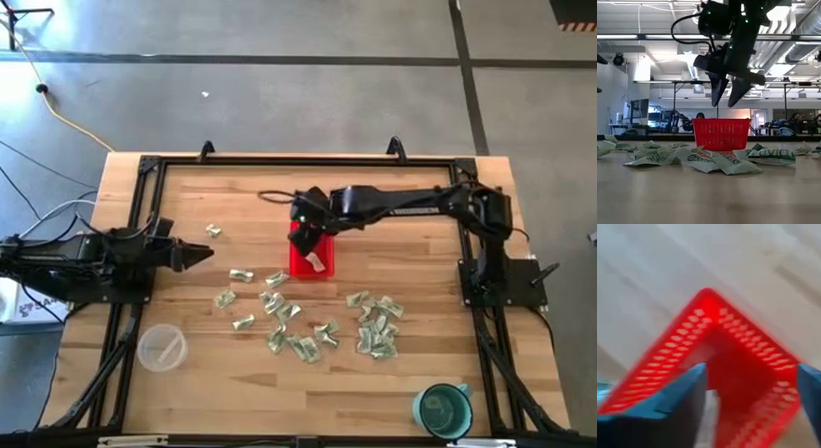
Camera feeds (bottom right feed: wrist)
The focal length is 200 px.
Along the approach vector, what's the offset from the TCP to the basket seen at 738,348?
about 9.1 cm
